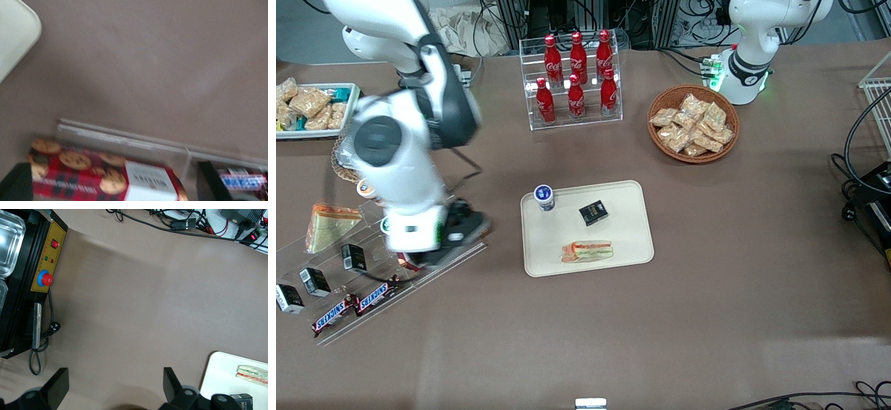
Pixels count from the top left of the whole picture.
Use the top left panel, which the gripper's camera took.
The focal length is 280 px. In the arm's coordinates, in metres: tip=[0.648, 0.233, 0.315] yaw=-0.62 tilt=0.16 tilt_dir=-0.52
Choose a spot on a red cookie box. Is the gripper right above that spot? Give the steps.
Red cookie box: pixel (105, 176)
Where the gripper would land: (100, 78)
Offset right in the image ≈ 0.000 m
Offset up in the image ≈ -0.125 m
Image right, in the arm's axes = (cos(yaw), sin(yaw)) = (cos(-0.62), sin(-0.62)) = (0.814, -0.581)
Image up, in the arm's axes = (-sin(yaw), cos(yaw)) = (0.581, 0.814)
Move = offset right · image right + offset up · image up = 0.000 · (0.814, -0.581) + (-0.125) · (0.581, 0.814) = (-0.073, -0.102) m
New position = tip + move = (0.648, 0.233) + (-0.073, -0.102) = (0.575, 0.131) m
Distance to move = √((-0.073)² + (-0.102)²) = 0.125 m
Lined up (within 0.02 m)? 0.125 ≥ 0.02, so no
